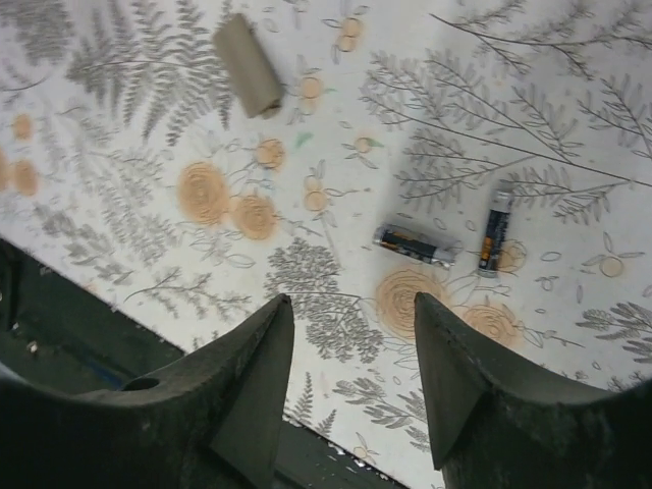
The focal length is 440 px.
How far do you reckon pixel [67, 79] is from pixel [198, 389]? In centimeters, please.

32.4 centimetres

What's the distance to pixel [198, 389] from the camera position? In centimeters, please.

7.1 centimetres

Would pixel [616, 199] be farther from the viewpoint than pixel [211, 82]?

nope

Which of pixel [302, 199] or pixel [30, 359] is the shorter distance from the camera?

pixel [302, 199]

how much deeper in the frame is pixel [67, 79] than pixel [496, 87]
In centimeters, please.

12.0 centimetres

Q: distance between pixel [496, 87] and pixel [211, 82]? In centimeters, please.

16.3 centimetres

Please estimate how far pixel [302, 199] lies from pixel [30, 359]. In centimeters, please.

30.8 centimetres

